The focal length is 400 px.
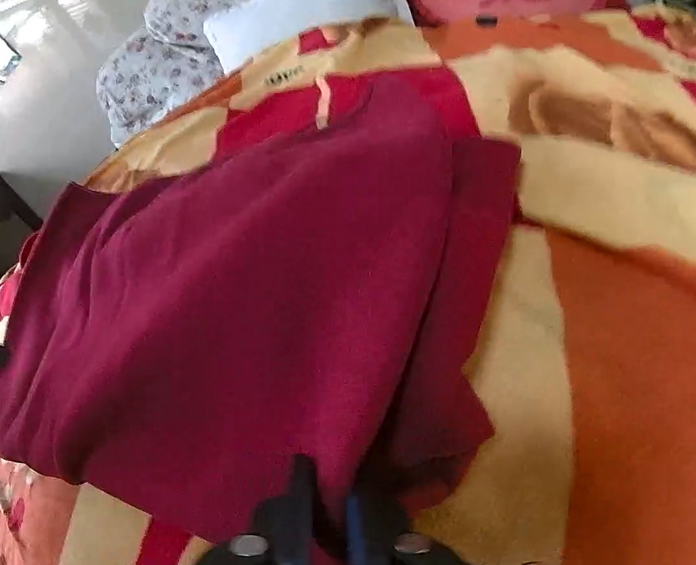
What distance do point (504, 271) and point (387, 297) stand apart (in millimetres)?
62

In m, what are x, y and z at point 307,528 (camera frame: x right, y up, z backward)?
(-0.009, -0.055, -0.077)

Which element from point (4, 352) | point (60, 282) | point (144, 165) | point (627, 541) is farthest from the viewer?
point (144, 165)

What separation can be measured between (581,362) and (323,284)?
107 millimetres

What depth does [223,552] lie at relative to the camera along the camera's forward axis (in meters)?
0.064

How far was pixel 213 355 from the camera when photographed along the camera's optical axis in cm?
15.0

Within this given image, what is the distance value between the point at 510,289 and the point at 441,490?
0.290 feet

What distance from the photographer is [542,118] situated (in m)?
0.251

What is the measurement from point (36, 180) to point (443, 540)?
197.5cm

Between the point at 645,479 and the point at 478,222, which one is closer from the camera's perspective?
the point at 645,479

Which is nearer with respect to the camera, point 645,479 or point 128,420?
point 645,479

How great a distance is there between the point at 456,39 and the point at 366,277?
1.283 ft

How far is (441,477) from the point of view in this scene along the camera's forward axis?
119mm

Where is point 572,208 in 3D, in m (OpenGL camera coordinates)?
(0.105, 0.040, -0.166)

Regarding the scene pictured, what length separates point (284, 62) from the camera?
17.86 inches

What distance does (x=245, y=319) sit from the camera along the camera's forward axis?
0.499ft

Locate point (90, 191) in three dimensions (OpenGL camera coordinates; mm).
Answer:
(-243, 102, -324)

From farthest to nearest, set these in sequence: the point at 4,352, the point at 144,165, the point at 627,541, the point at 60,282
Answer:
the point at 144,165 > the point at 60,282 > the point at 4,352 > the point at 627,541

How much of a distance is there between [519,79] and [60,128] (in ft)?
5.396

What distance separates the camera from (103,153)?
1337mm

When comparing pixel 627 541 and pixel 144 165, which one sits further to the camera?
pixel 144 165

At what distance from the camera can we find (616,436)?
0.116 m

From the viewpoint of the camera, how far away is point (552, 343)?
145 mm
